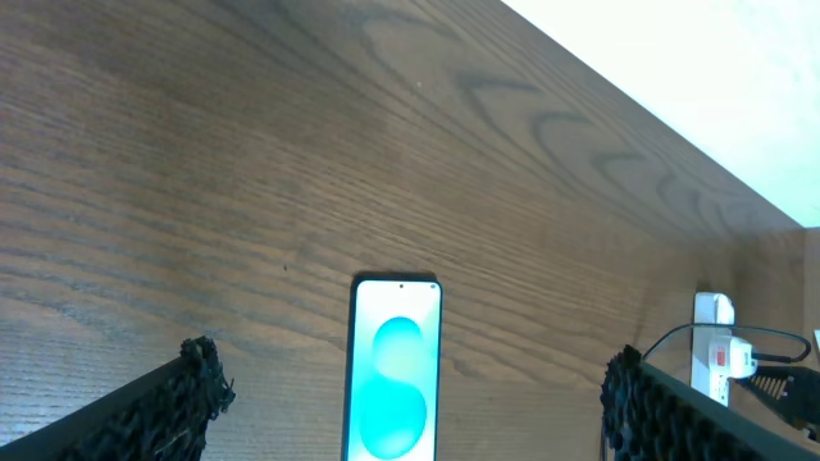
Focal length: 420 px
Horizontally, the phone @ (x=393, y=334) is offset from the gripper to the left.
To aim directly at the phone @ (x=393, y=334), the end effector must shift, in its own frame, down.
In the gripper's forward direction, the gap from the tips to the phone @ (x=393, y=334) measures 6.6 inches.
